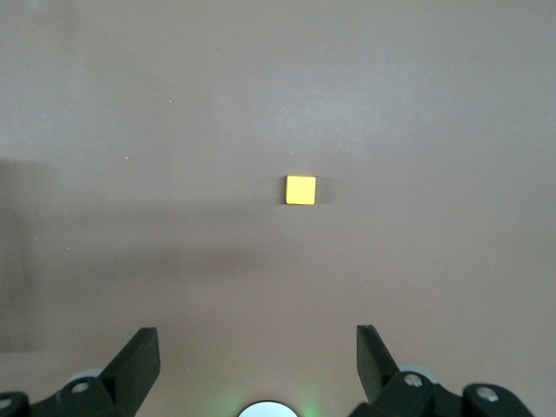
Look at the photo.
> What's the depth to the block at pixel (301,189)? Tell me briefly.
Estimated at 61.7 centimetres.
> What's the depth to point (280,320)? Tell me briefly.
Estimated at 69.6 centimetres.
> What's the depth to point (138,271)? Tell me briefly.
Estimated at 67.7 centimetres.
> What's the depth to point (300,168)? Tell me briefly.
Estimated at 64.4 centimetres.
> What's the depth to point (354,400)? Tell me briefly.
Estimated at 72.9 centimetres.
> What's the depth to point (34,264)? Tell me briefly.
Estimated at 67.2 centimetres.
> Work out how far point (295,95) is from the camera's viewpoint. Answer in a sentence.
The depth is 62.1 centimetres.
